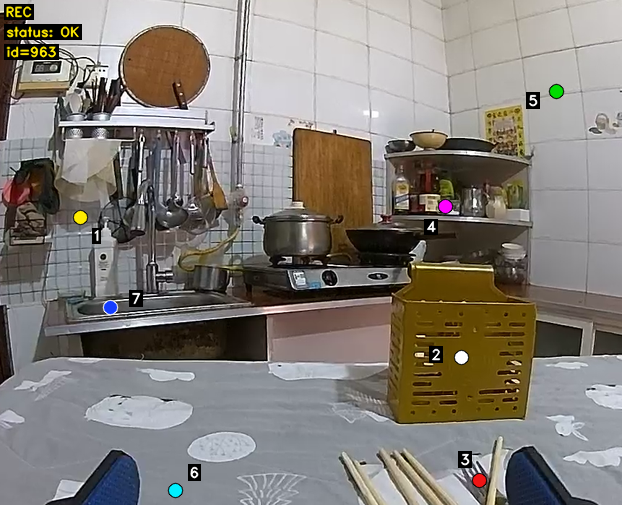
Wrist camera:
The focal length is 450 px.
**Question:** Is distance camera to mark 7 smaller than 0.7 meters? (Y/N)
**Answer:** N

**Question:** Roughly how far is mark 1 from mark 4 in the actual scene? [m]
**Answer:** 1.63 meters

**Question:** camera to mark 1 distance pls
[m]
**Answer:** Roughly 1.48 meters from the viewpoint.

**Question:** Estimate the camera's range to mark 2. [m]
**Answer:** About 0.44 meters.

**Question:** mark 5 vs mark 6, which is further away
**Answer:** Farther: mark 5

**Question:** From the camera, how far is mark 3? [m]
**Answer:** Maybe 0.30 meters.

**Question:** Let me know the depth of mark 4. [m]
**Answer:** It's 2.13 meters away.

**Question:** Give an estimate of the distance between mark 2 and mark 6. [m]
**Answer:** About 0.31 meters.

